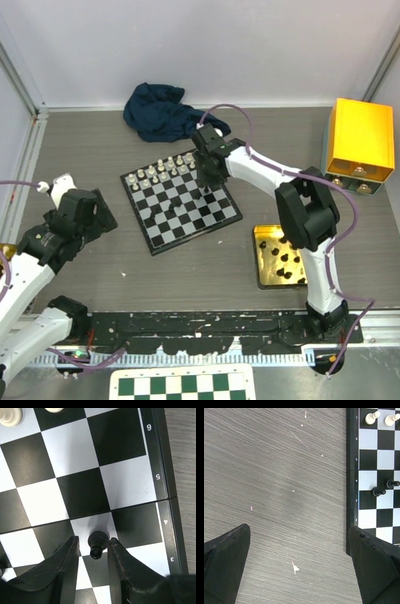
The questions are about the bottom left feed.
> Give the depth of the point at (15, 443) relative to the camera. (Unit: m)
approx. 0.149 m
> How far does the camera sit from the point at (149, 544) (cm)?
approx. 16.2 cm
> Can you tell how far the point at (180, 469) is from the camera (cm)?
approx. 15.8 cm
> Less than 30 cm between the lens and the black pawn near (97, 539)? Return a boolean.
true
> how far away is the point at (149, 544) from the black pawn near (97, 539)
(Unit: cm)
approx. 4.0 cm
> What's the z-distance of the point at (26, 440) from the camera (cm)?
approx. 14.7 cm
